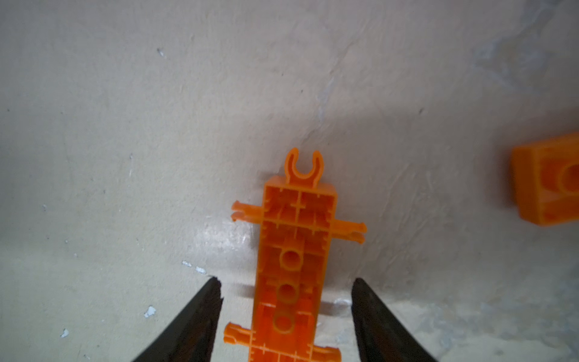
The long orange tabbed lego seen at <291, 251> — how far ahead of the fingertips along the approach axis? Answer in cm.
1 cm.

